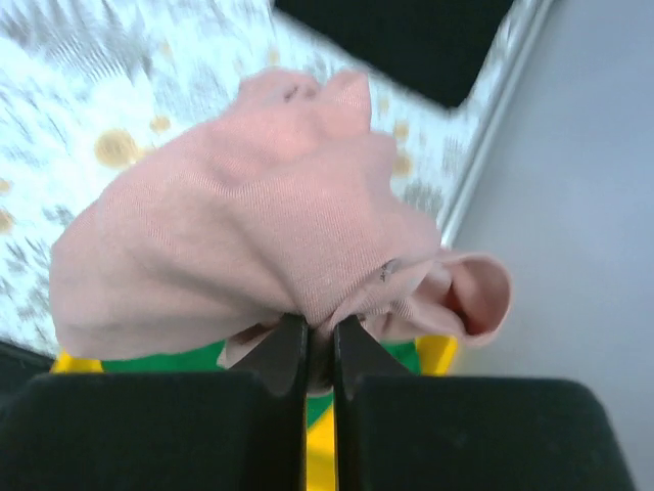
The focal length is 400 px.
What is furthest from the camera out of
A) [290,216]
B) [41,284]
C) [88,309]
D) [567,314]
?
[41,284]

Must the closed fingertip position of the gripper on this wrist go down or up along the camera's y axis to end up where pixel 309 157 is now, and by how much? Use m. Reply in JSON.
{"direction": "up", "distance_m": 0.047}

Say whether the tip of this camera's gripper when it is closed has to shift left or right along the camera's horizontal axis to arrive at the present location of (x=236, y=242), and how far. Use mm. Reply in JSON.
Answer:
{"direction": "left", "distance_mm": 24}

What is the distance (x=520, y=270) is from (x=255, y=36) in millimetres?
381

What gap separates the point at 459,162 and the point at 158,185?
0.450 m

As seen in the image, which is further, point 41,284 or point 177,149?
point 41,284

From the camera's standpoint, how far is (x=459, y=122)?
0.494 metres

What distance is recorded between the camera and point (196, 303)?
121 millimetres

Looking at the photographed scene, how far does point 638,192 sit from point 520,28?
31.6 cm

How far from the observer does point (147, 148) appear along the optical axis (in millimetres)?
437

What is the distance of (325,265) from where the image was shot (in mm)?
109

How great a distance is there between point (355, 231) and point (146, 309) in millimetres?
68

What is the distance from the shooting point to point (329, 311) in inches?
4.32

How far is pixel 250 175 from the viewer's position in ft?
0.384

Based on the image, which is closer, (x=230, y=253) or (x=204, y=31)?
(x=230, y=253)

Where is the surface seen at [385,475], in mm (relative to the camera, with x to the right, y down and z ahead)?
(4, 16, 29)

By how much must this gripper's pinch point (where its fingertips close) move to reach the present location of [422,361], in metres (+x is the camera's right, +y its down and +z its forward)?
(0.114, 0.113, 0.326)

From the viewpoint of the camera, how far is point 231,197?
0.107 metres

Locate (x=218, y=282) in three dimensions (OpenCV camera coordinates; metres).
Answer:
(-0.031, 0.009, 0.112)

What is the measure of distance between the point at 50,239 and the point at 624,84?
1.925 ft

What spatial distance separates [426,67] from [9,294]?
1.744 ft

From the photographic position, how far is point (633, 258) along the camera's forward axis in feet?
0.950

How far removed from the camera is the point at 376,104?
475 millimetres

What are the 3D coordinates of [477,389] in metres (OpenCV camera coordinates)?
(0.012, 0.011, 0.033)

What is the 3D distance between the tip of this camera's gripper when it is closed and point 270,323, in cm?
2.8

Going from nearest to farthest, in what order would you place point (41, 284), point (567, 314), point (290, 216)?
point (290, 216), point (567, 314), point (41, 284)
